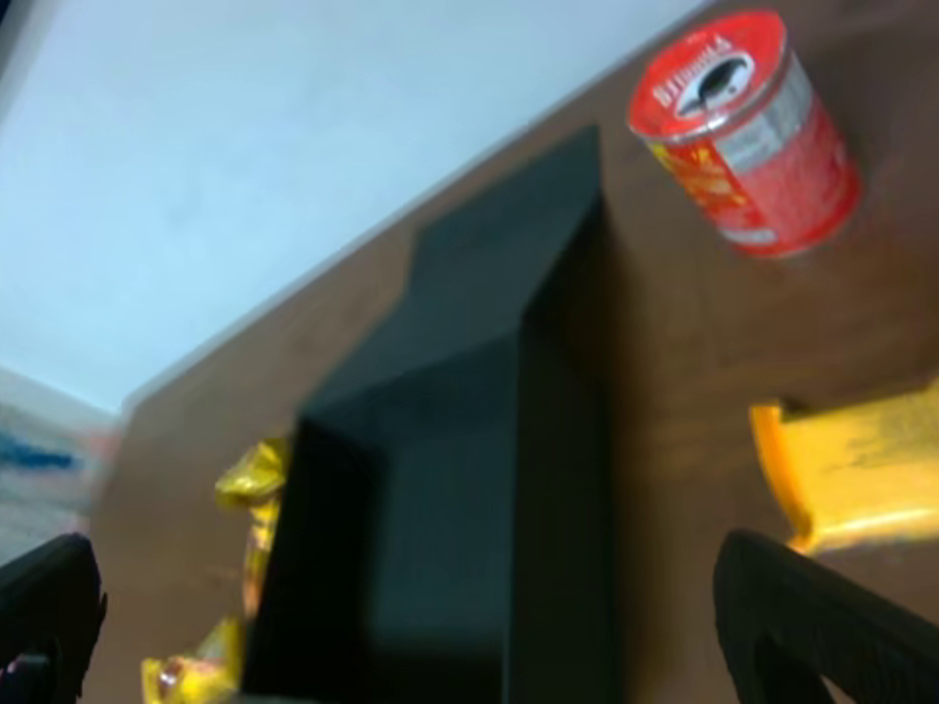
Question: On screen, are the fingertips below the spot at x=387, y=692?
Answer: no

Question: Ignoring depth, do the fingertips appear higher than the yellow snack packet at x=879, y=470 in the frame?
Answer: no

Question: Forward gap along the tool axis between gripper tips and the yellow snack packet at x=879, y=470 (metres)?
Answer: approximately 0.122 m

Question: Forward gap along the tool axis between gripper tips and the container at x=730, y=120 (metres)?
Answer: approximately 0.208 m

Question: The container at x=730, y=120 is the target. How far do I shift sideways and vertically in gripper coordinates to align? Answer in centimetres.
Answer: right 13.8 cm, up 4.9 cm

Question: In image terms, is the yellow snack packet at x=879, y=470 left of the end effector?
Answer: no

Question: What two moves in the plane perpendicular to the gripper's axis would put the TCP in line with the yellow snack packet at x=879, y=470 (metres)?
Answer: right 0.177 m, down 0.066 m

